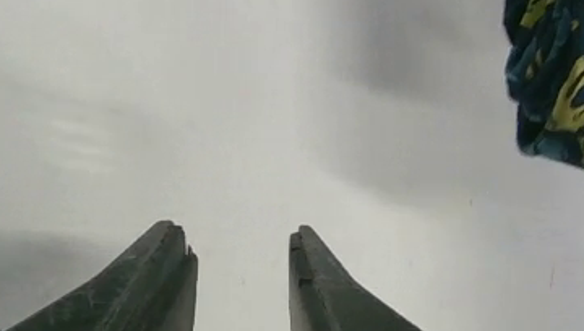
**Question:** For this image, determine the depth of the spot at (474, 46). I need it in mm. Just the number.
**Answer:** 388

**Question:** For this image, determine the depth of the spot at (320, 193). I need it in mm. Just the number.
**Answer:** 288

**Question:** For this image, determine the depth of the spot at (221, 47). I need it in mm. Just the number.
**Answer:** 243

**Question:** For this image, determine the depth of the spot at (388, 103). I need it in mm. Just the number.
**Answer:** 325

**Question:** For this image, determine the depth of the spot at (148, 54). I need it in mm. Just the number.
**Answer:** 219

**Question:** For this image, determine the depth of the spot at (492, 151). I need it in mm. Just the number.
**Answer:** 411

